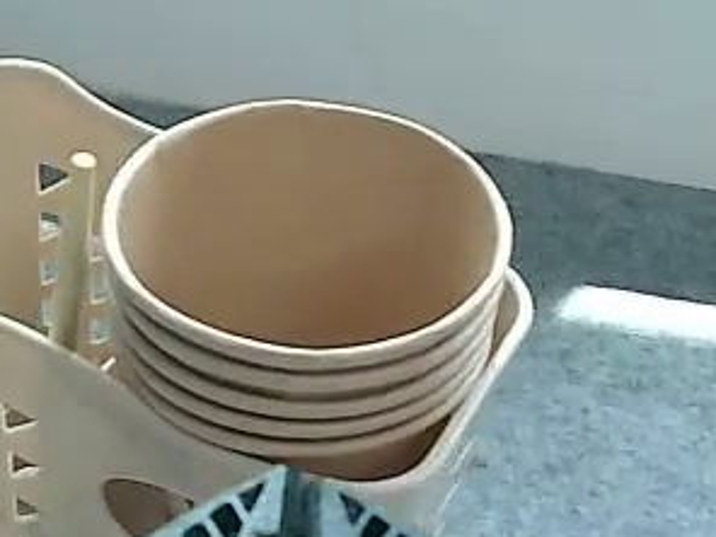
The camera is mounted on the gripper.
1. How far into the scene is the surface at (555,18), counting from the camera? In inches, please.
20.1
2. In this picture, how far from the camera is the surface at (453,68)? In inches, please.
20.9
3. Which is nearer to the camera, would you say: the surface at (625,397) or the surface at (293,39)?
surface at (625,397)
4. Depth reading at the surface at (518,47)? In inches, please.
20.5
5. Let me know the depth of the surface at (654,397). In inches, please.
17.2
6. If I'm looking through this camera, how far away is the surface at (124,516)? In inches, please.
9.1
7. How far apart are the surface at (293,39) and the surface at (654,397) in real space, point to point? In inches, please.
9.4
